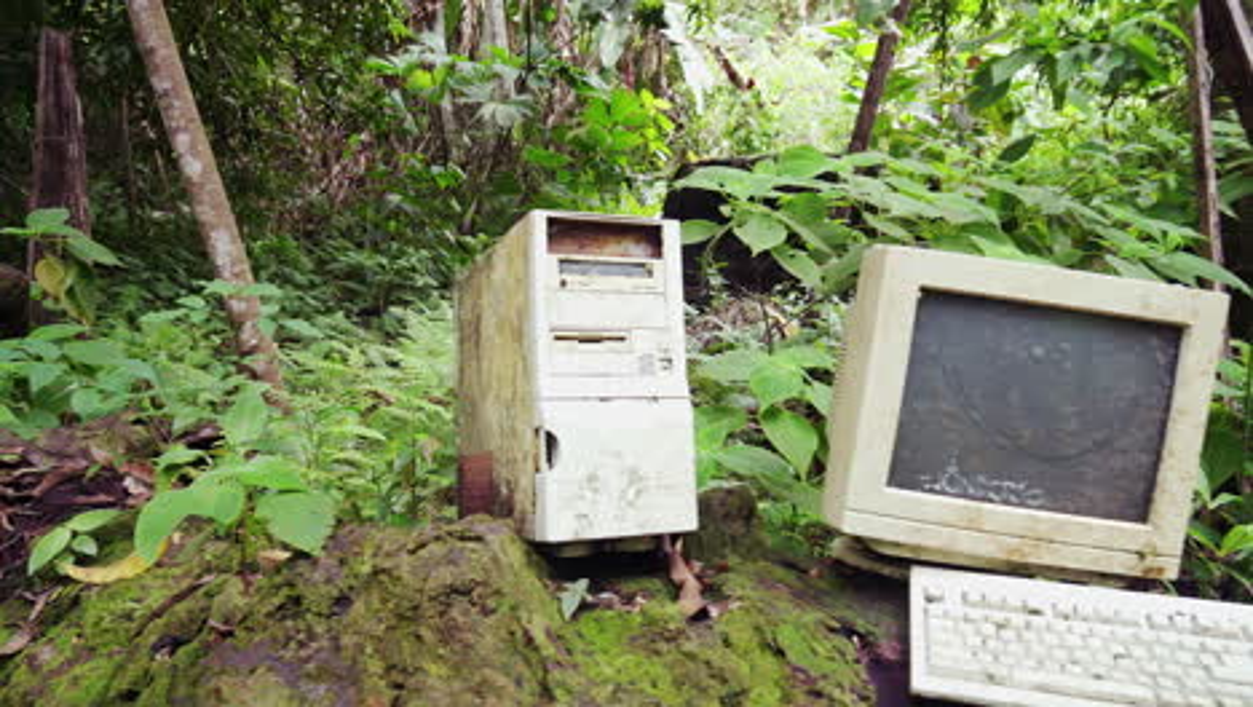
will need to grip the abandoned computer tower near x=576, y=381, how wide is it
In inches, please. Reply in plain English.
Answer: Edge to edge, the abandoned computer tower near x=576, y=381 spans 8.8 inches.
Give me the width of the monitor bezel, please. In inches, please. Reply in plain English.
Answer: Side to side, the width of the monitor bezel is about 14.9 inches.
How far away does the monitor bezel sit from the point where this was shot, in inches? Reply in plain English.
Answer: The distance from the camera to the monitor bezel is 37.4 inches.
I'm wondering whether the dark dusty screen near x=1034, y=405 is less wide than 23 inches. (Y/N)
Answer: Y
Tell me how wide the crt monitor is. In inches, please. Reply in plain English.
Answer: For the crt monitor, the width is 14.9 inches.
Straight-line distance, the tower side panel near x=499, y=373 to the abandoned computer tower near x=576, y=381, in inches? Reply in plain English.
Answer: The segment joining the tower side panel near x=499, y=373 and the abandoned computer tower near x=576, y=381 has a length of 6.1 inches.
